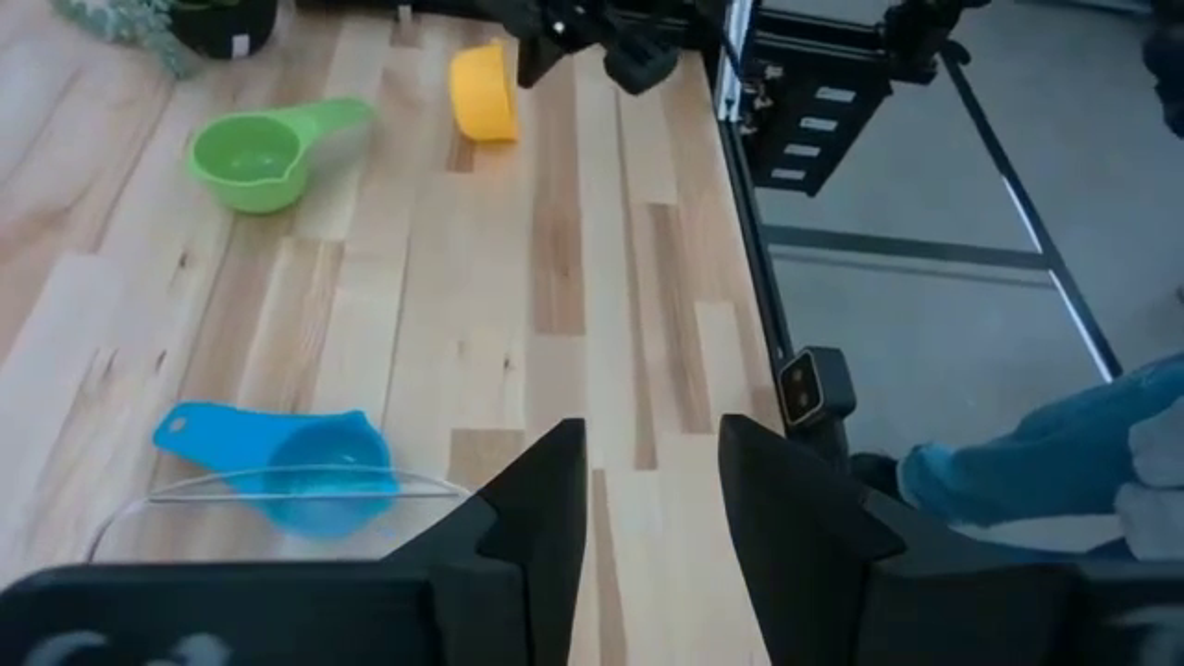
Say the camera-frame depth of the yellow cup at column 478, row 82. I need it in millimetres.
471mm
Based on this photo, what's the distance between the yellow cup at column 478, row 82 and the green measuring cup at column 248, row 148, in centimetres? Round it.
18cm
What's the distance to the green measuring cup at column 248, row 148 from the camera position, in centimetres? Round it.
44cm
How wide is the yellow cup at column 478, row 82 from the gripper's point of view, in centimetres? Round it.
5cm
